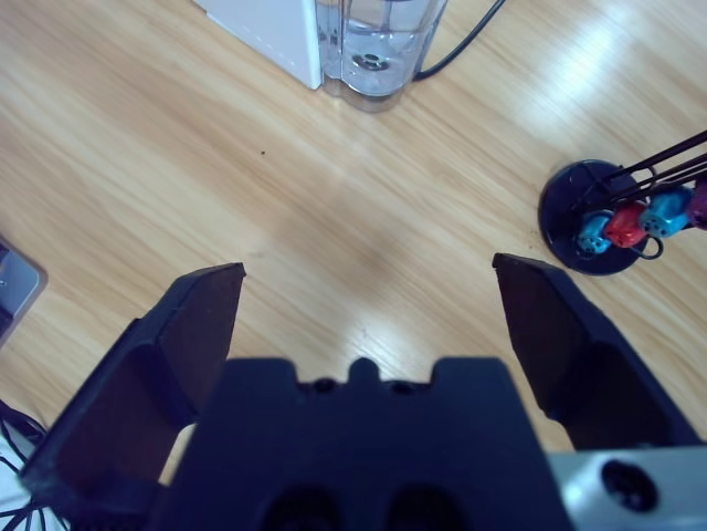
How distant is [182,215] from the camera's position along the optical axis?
287 mm

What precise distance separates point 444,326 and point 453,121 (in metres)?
0.20

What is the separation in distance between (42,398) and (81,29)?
0.33m

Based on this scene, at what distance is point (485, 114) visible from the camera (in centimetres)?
31.4

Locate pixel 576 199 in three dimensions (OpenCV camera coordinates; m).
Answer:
(0.200, -0.076, 0.306)

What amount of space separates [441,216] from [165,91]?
0.28 meters

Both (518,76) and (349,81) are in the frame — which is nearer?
(349,81)

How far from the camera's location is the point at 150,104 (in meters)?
0.29

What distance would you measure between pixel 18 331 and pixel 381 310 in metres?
0.31

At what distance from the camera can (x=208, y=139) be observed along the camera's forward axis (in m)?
0.29

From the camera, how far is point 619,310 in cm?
31.2

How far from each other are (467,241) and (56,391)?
1.250ft

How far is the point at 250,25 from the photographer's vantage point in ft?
0.89

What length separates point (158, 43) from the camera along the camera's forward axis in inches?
11.59

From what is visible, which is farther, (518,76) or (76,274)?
(518,76)

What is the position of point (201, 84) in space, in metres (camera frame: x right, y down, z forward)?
(-0.146, -0.178, 0.295)

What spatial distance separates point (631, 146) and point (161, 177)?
1.475ft

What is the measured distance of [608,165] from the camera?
1.021ft

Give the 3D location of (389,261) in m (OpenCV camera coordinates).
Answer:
(0.024, -0.018, 0.299)

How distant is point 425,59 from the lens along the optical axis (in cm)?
31.3

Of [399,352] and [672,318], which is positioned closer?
[399,352]
